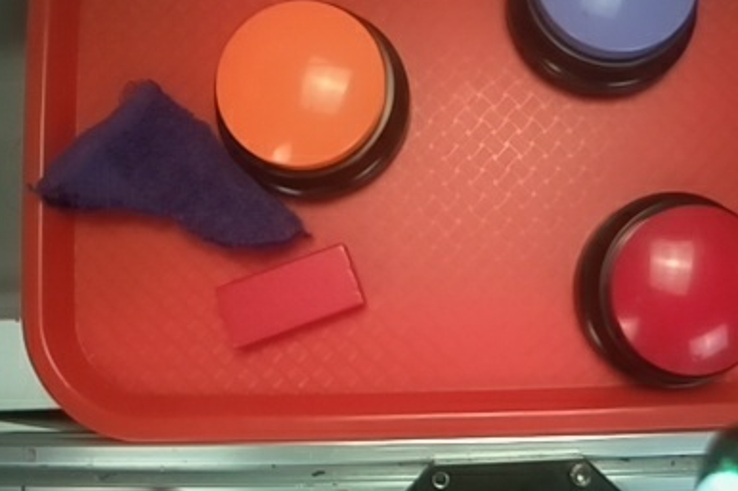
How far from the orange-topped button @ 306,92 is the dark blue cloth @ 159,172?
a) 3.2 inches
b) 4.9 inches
a)
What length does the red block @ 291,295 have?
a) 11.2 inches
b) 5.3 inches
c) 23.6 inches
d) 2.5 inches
d)
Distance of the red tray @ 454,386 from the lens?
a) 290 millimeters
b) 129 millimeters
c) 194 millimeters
a)
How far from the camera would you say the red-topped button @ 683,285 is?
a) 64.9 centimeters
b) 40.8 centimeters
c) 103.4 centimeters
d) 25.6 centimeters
d)
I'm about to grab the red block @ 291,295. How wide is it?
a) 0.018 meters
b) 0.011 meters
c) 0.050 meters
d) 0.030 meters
d)
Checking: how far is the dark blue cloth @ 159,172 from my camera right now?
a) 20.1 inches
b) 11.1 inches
b)
